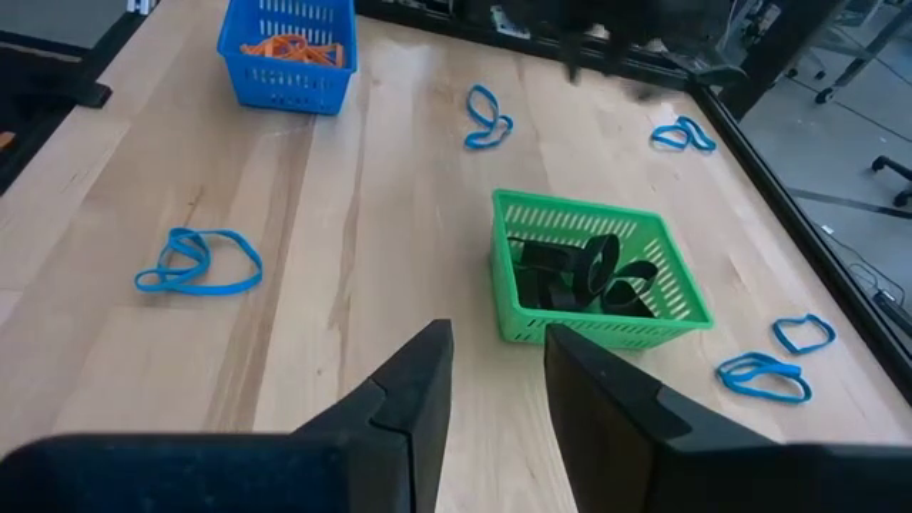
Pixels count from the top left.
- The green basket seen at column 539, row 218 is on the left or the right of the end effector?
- right
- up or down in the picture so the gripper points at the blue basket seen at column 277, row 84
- up
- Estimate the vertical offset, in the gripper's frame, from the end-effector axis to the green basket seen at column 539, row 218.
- 4.5cm down
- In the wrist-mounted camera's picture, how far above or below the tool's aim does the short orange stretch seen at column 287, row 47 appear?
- 9.2cm up
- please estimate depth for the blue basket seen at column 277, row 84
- about 40.6cm
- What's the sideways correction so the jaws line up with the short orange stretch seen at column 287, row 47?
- 18.1cm to the left
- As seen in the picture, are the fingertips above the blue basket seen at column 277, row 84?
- no
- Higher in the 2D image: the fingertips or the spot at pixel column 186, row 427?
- the fingertips
